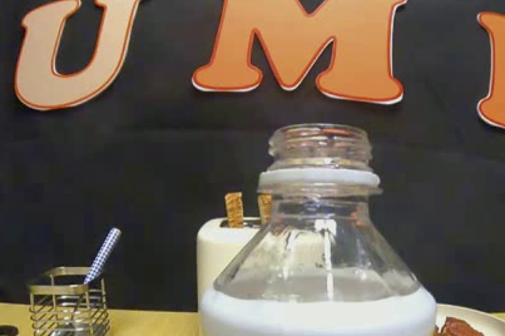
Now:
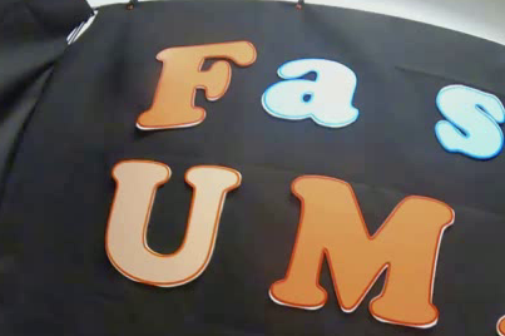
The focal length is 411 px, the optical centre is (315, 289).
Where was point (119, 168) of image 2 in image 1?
[29, 17]
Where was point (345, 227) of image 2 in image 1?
[277, 8]
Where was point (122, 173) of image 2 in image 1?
[31, 19]
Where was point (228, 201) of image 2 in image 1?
[142, 7]
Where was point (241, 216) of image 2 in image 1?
[156, 17]
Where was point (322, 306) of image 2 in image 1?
[258, 86]
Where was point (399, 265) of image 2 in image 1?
[346, 39]
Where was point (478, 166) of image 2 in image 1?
out of view
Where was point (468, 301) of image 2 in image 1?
[437, 81]
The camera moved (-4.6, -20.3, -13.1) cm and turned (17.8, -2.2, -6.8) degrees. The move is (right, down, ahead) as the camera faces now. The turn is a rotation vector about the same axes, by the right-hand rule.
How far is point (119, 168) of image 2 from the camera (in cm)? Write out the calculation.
Match in image 1: (29, 17)
Lens distortion: too large to triangulate
Depth ≈ 79.2 cm
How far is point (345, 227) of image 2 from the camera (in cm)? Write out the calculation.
Match in image 1: (277, 8)
Lens distortion: too large to triangulate
Depth ≈ 79.9 cm
